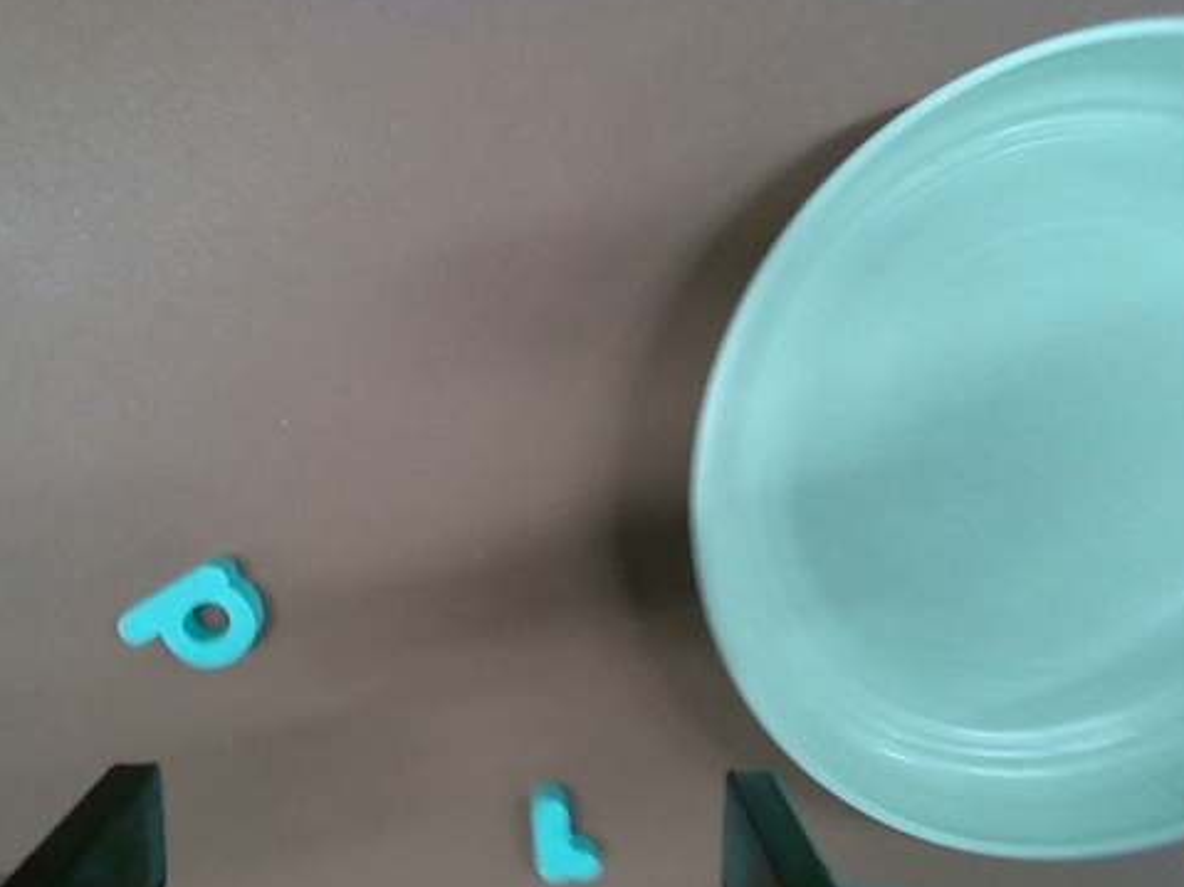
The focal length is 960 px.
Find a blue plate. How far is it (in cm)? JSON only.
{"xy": [994, 483], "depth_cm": 24.0}
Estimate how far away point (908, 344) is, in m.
0.23
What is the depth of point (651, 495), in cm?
24.1
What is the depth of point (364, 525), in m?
0.24
